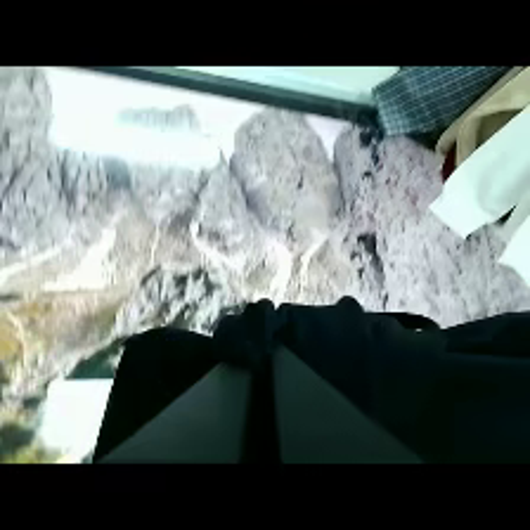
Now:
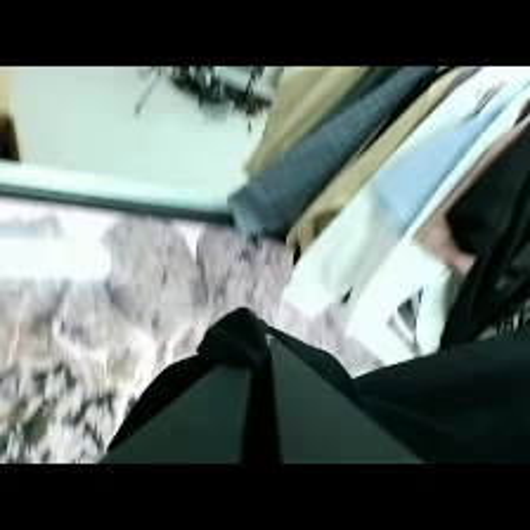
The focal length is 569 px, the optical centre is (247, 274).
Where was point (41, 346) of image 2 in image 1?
[180, 249]
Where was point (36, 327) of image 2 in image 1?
[175, 228]
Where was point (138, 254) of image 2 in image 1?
[275, 154]
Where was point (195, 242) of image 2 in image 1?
[332, 144]
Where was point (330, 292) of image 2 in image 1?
[486, 210]
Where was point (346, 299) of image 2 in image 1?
[504, 220]
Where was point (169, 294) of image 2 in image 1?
[304, 202]
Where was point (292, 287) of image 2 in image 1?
[440, 201]
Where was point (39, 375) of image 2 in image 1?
[179, 278]
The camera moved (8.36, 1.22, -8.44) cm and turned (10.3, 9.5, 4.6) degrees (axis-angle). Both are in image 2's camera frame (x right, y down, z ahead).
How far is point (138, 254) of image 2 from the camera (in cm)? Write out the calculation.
Match in image 1: (275, 154)
Lens distortion: small
With the camera's turn undone = (275, 154) rotated by (-10.3, -9.5, -4.6) degrees = (175, 260)
Disparity in x = 175 - 138 = 37 px
Pixels from centre = 175 - 247 = -72 px
Depth = (focal length · move right - pixels from centre · move ahead) / disparity = (569 · 8.36 - (-72) · (-8.44)) / 37 = (4756.84 - 607.68) / 37 = 4149.16 / 37 = 112.1 cm
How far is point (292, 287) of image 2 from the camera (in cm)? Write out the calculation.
Match in image 1: (440, 201)
Lens distortion: small
With the camera's turn undone = (440, 201) rotated by (-10.3, -9.5, -4.6) degrees = (336, 294)
Disparity in x = 336 - 292 = 44 px
Pixels from centre = 336 - 247 = 89 px
Depth = (focal length · move right - pixels from centre · move ahead) / disparity = (569 · 8.36 - 89 · (-8.44)) / 44 = (4756.84 - (-751.16)) / 44 = 5508 / 44 = 125.2 cm
